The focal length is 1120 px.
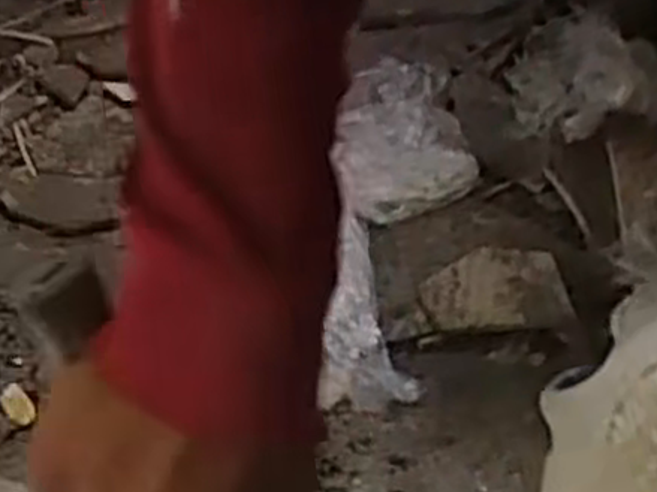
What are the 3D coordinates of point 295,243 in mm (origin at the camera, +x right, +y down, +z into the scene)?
(-10, -1, 318)

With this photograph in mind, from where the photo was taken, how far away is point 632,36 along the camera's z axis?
38.48 inches

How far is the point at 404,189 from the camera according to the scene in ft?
2.845

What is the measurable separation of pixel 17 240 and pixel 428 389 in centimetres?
33.6

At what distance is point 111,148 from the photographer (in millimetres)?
930

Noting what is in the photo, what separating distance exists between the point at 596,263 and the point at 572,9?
29.1 centimetres

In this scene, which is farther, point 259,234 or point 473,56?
point 473,56

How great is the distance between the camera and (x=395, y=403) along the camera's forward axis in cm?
73.2

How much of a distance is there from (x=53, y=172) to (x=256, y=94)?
643 millimetres

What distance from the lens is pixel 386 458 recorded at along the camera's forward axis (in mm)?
665

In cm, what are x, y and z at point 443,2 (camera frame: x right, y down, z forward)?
(10.3, -22.3, 104.5)

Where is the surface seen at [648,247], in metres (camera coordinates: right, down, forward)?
(0.221, 0.000, 0.834)

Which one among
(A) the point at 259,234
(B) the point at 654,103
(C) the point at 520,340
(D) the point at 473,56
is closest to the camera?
(A) the point at 259,234

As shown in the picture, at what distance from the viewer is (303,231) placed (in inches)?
12.54

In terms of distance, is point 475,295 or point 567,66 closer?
point 475,295

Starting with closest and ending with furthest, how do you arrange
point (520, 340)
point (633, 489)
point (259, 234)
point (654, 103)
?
point (633, 489) → point (259, 234) → point (520, 340) → point (654, 103)

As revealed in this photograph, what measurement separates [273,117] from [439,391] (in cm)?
46.1

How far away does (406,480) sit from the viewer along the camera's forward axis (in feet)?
2.163

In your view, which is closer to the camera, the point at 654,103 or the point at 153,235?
the point at 153,235

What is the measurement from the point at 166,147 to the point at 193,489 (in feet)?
0.327

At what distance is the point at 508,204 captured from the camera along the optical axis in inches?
34.79

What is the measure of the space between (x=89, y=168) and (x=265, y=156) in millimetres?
633

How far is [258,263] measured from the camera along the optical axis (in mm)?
314
